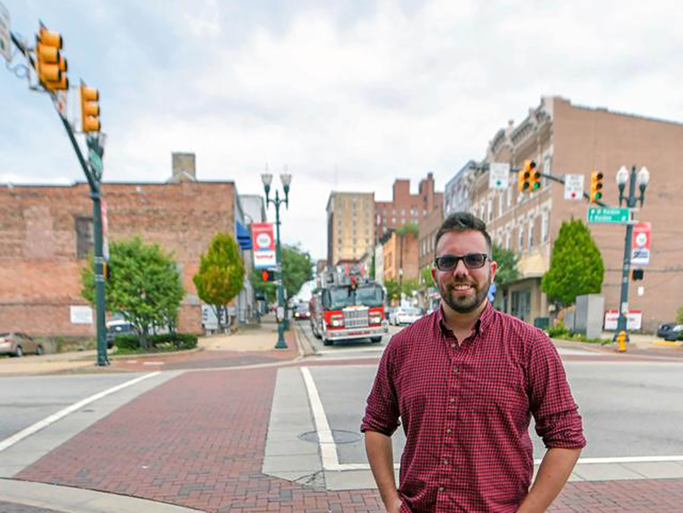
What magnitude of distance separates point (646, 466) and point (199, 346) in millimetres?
18047

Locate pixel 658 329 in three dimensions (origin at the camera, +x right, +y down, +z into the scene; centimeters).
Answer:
(1581, 363, 2452)

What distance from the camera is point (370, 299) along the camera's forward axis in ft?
70.2

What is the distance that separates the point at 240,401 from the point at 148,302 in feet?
35.5

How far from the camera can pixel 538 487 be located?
1.81 m

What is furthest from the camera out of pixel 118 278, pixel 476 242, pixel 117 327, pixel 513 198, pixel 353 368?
pixel 513 198

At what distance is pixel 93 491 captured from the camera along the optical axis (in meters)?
4.73

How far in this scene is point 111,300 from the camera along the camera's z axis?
17797 millimetres

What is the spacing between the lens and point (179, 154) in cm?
4175

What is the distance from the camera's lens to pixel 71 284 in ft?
102

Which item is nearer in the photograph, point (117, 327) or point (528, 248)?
point (117, 327)

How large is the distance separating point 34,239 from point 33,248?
21.3 inches

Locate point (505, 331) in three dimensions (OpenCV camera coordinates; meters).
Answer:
(0.66, 0.30, 1.97)

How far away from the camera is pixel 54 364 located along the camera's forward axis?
15.6 metres

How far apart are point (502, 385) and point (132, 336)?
19.8m

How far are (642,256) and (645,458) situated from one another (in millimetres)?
16331

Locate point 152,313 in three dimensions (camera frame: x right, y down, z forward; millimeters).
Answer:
(-6918, 2091, 18016)

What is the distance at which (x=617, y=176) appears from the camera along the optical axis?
1827cm

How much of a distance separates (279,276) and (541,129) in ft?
63.3

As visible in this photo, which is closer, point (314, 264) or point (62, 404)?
point (62, 404)

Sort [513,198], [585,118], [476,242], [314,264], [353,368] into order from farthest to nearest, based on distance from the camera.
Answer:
[314,264]
[513,198]
[585,118]
[353,368]
[476,242]

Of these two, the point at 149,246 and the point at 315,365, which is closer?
the point at 315,365

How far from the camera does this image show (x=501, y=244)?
36.4m
